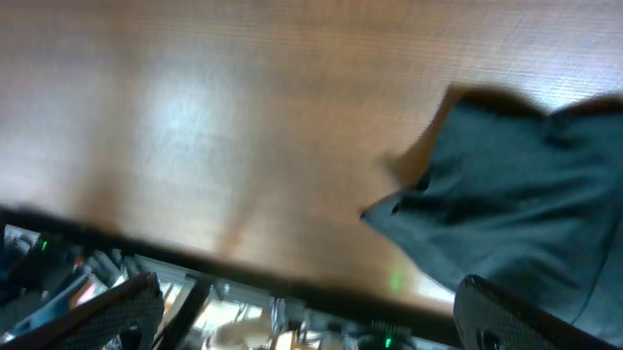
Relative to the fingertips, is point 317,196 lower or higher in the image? higher
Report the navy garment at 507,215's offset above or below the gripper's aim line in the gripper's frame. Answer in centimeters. 4.3 cm down
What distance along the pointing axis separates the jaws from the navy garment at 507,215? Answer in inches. 4.4 in
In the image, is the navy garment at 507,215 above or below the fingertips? above
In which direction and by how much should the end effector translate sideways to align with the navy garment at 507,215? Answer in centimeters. 13.5 cm to the right
